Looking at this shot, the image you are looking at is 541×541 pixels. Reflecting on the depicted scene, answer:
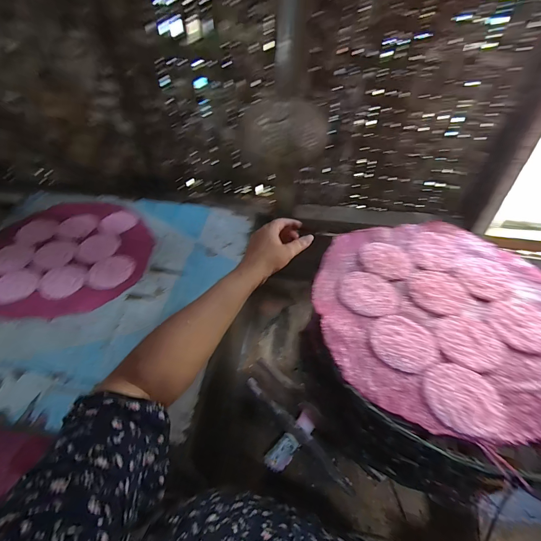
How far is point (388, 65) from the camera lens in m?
0.657

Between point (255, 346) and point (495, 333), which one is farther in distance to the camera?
point (255, 346)

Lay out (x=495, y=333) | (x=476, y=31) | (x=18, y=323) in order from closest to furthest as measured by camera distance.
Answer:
(x=495, y=333), (x=18, y=323), (x=476, y=31)

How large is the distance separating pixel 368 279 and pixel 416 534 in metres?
0.448

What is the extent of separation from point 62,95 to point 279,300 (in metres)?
0.814

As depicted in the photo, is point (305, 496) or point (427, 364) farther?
point (305, 496)

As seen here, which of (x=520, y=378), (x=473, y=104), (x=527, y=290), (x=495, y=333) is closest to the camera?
(x=520, y=378)

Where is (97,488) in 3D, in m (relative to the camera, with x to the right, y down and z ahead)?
(-0.123, 0.155, 0.214)

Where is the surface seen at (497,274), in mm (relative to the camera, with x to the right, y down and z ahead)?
(351, 6, 466)

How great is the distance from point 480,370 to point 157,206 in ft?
2.250

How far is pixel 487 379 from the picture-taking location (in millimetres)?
353

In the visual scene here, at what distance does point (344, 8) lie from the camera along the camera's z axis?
0.592 m

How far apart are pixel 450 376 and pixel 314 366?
178mm

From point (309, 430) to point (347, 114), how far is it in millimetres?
716

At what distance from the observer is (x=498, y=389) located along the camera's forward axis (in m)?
0.345

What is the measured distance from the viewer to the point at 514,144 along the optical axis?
66.9 centimetres

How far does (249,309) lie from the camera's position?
0.756 metres

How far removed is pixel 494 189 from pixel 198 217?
2.356ft

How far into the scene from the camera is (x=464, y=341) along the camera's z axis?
0.386m

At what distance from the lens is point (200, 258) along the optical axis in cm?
61.7

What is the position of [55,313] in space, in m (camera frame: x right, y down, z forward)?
(-0.368, 0.074, 0.515)

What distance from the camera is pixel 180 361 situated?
0.339 meters

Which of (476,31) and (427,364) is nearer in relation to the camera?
(427,364)
